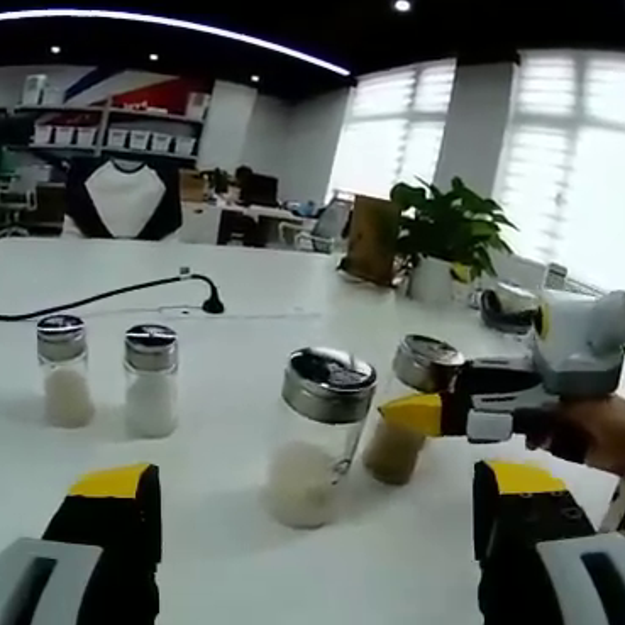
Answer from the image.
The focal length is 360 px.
### If paint floods the photo upward from the bottom, does the seasoning bottle near 61,332 stay clear of it longer than the potted plant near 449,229?
No

### To focus on the seasoning bottle near 61,332 instead of the potted plant, should a photographer set the lens farther or nearer?
Nearer

### If a pointer landed on the potted plant when it was meant for the seasoning bottle near 61,332, which direction would correct it, right or left?
Left

### Adding atmospheric haze in post, where far objects fade toward gray, which of the seasoning bottle near 61,332 or the potted plant would keep more of its original color?
The seasoning bottle

### If I put my fingers on the right side of the seasoning bottle near 61,332, from the camera's view, are they between the seasoning bottle near 61,332 and the potted plant?
Yes

### If the photo were flipped upside down, which of the seasoning bottle near 61,332 or the potted plant would end up nearer the top edge?
The seasoning bottle

